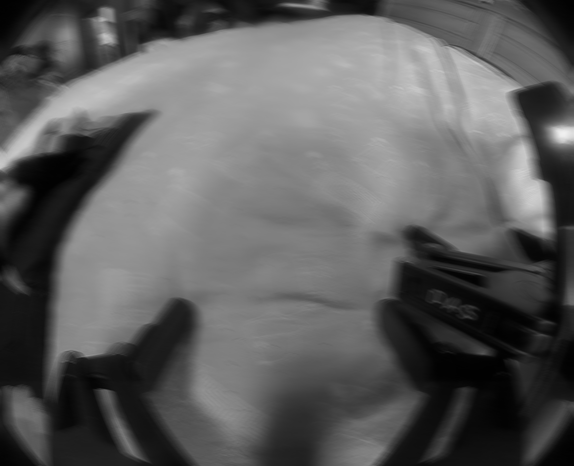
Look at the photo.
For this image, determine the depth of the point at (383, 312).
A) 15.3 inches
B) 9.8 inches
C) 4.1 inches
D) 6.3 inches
C
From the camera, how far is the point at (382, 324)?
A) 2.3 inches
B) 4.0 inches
B
